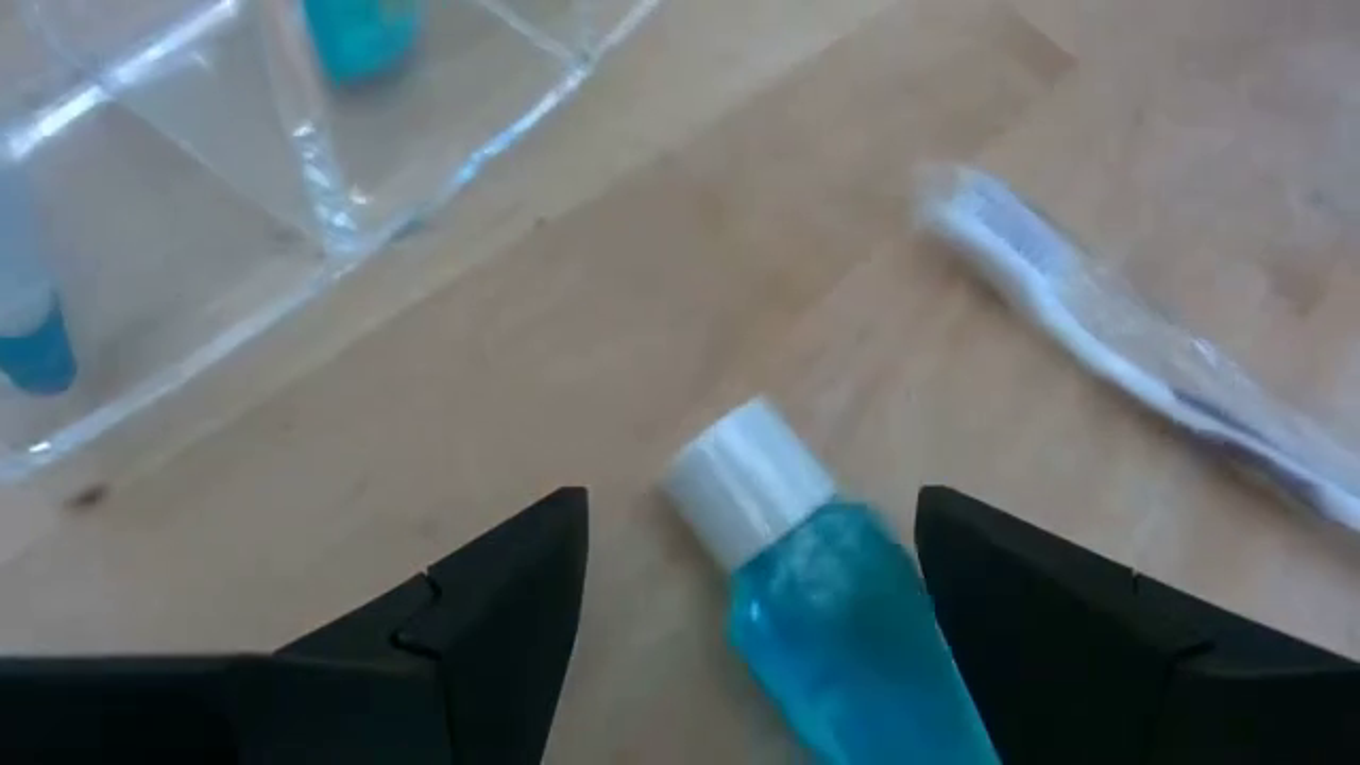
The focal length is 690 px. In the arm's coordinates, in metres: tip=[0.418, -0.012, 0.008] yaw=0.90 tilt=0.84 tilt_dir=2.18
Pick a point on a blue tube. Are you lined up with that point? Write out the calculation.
Blue tube: pixel (829, 619)
Where the gripper would land if lowered straight down: (749, 509)
Offset right in the image ≈ 0.010 m
Offset up in the image ≈ -0.018 m
Image right, in the arm's axes = (cos(yaw), sin(yaw)) = (cos(0.90), sin(0.90)) = (0.622, 0.783)
Image up, in the arm's axes = (-sin(yaw), cos(yaw)) = (-0.783, 0.622)
Move = offset right × image right + offset up × image up = 0.010 × (0.622, 0.783) + (-0.018) × (-0.783, 0.622) = (0.020, -0.003) m
Target = tip + move = (0.418, -0.012) + (0.020, -0.003) = (0.438, -0.015) m
Distance to move = √(0.020² + (-0.003)²) = 0.02022 m
Lined up (within 0.02 m)? 0.02022 ≥ 0.02, so no
